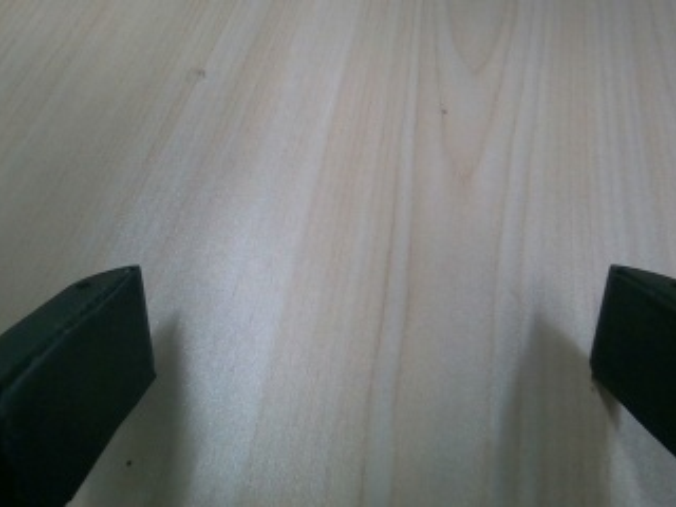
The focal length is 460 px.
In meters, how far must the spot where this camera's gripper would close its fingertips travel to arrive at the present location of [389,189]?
0.025

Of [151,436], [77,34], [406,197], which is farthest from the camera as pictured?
[77,34]

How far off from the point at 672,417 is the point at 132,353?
8.3 centimetres

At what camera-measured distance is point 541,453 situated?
0.297ft

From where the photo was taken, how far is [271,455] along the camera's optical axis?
89mm

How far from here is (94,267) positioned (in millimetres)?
106

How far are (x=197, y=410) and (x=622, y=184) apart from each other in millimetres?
117

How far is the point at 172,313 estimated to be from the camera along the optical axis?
10.1 centimetres

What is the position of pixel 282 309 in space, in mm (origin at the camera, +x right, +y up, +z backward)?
(-13, -12, -102)

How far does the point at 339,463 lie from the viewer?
0.088 meters

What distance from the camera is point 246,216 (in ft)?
0.370

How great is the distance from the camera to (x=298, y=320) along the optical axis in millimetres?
101

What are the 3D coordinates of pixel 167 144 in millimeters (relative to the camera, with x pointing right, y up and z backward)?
(-46, 29, -122)

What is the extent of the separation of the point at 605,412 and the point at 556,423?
0.035ft

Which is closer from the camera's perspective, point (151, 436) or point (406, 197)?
point (151, 436)

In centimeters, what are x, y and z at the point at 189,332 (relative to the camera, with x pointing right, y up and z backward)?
(-3.3, -1.7, -9.9)

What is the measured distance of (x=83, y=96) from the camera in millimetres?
129

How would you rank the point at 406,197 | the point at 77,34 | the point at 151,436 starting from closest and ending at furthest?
the point at 151,436 → the point at 406,197 → the point at 77,34

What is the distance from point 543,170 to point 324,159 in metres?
0.058

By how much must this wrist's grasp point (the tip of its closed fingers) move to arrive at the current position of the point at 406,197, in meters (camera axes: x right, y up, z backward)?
(0.011, 0.022, -0.003)

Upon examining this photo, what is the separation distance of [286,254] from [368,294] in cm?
2.2

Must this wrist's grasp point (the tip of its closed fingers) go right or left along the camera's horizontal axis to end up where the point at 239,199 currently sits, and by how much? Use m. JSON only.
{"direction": "left", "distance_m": 0.031}

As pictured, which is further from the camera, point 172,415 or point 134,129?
point 134,129

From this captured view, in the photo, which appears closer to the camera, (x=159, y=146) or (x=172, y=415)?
(x=172, y=415)

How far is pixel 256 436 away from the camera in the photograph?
90 mm

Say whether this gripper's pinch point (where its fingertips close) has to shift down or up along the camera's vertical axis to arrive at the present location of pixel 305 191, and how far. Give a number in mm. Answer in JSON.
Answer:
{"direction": "up", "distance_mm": 23}

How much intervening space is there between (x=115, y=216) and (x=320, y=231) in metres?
0.051
